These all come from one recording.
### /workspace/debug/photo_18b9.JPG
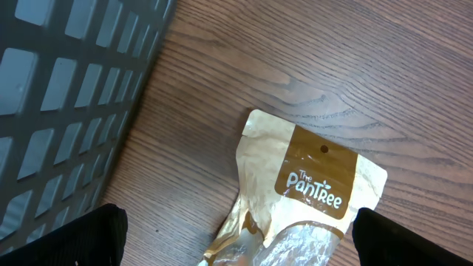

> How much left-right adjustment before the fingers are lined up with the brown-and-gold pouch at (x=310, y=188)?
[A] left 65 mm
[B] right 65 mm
B
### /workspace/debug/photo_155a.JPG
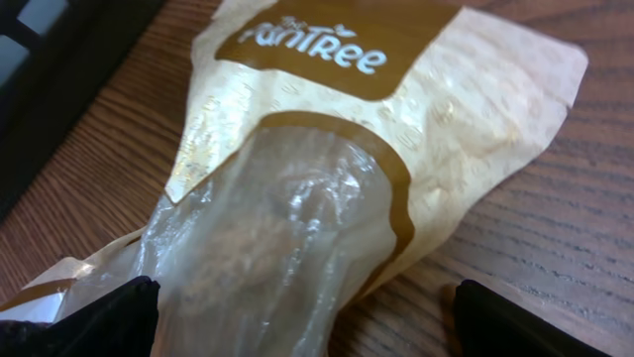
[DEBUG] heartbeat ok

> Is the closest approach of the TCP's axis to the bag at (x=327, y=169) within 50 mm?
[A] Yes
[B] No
A
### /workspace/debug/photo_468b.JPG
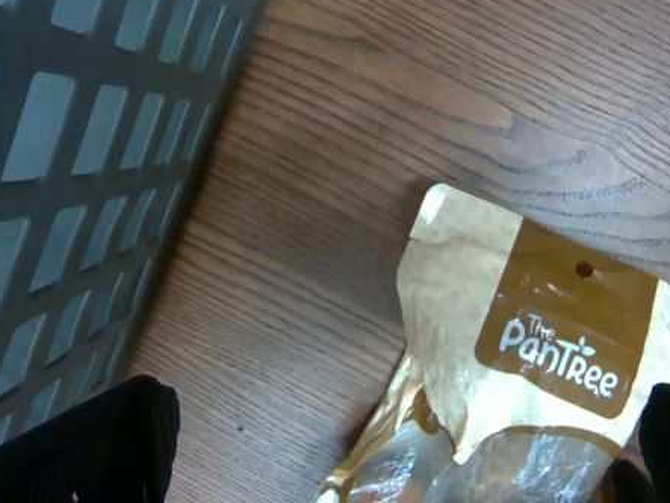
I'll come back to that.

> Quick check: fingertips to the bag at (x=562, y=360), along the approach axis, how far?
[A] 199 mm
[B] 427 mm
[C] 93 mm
C
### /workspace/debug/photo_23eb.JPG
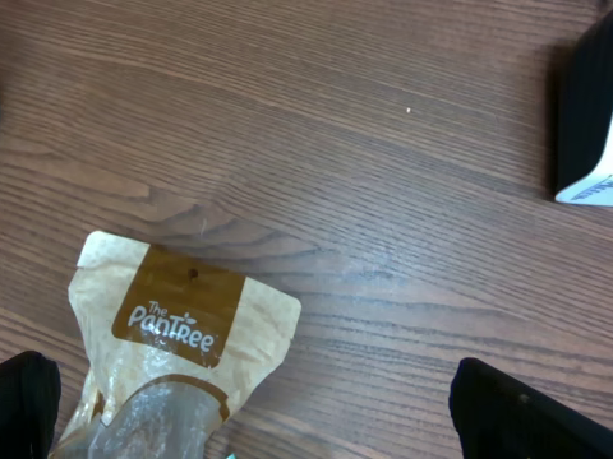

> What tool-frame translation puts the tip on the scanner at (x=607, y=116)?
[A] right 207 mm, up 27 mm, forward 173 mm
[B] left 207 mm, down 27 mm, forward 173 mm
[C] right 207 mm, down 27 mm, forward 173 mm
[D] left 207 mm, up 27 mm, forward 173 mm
A
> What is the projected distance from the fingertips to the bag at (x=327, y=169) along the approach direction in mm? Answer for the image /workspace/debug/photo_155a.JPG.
10 mm
